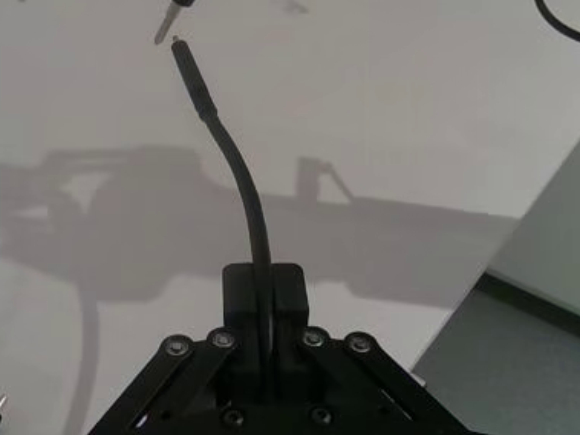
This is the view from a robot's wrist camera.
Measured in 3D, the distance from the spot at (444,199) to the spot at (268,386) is 213 millimeters.
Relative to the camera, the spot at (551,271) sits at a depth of 1041 millimeters.
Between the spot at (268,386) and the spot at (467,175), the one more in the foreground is the spot at (268,386).
